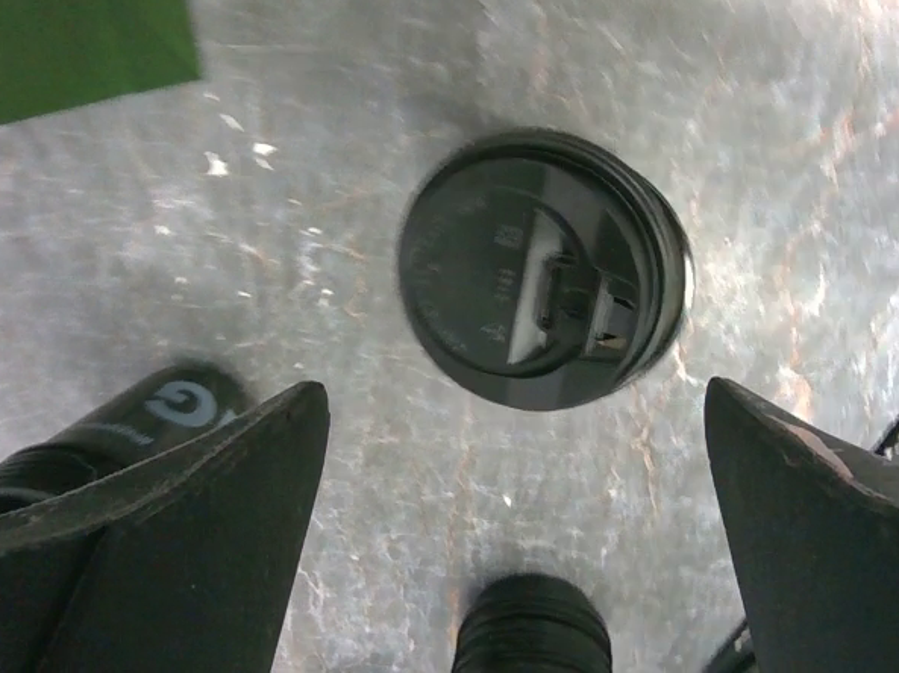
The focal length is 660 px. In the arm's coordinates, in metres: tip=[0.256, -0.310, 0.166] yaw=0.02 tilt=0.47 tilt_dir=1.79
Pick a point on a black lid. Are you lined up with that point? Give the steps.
Black lid: pixel (545, 252)
Where the gripper would land: (530, 302)
Gap right in the picture ≈ 0.003 m
Gap up in the picture ≈ 0.016 m
Picture right, in the arm's axes = (cos(yaw), sin(yaw)) = (cos(0.02), sin(0.02)) = (1.000, 0.020)
Picture up, in the arm's axes = (-sin(yaw), cos(yaw)) = (-0.020, 1.000)
Move = gap right × picture right + gap up × picture up = 0.003 × (1.000, 0.020) + 0.016 × (-0.020, 1.000) = (0.003, 0.016) m
Goal = tip + move = (0.256, -0.310) + (0.003, 0.016) = (0.259, -0.294) m
Length of the move = √(0.003² + 0.016²) = 0.016 m
Lined up (within 0.02 m)? 0.016 < 0.02, so yes
